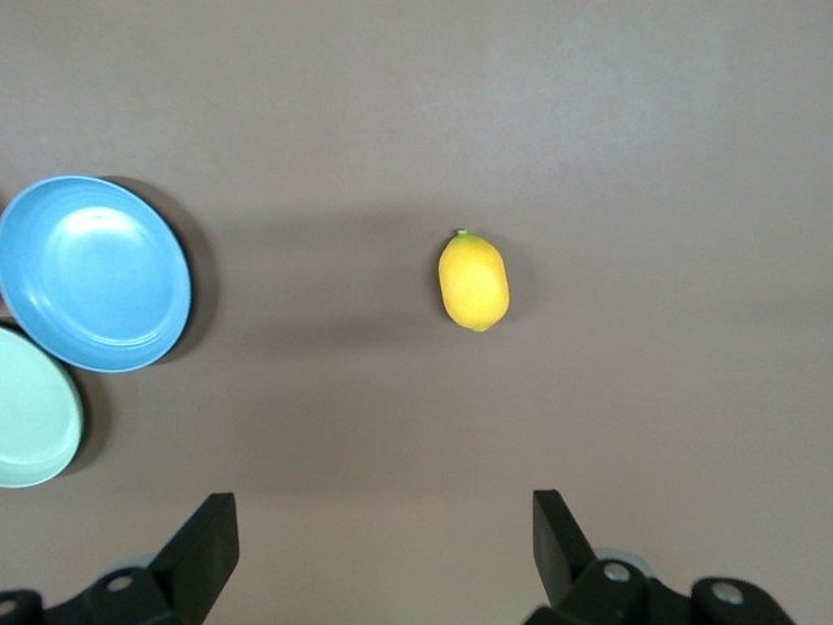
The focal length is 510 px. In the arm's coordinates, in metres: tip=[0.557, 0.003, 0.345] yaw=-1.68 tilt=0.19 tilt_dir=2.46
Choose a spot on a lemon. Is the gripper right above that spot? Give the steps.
Lemon: at (473, 272)
Spot straight below the gripper: (440, 281)
Offset right in the image ≈ 0.030 m
Offset up in the image ≈ 0.020 m
Image right, in the arm's axes = (cos(yaw), sin(yaw)) = (cos(-1.68), sin(-1.68)) = (-0.109, -0.994)
Image up, in the arm's axes = (-sin(yaw), cos(yaw)) = (0.994, -0.109)
Move = offset right × image right + offset up × image up = 0.030 × (-0.109, -0.994) + 0.020 × (0.994, -0.109) = (0.017, -0.032) m
Target = tip + move = (0.557, 0.003) + (0.017, -0.032) = (0.574, -0.029) m
Distance to move = √(0.017² + (-0.032)²) = 0.036 m
Lined up (within 0.02 m)? 0.036 ≥ 0.02, so no
